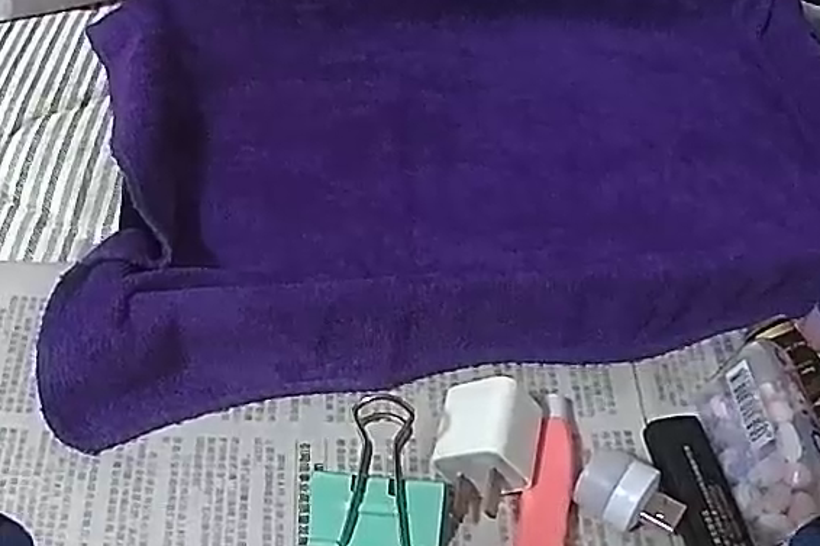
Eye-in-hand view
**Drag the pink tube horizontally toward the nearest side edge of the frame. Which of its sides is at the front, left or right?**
right

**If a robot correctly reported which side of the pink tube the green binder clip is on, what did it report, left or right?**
left

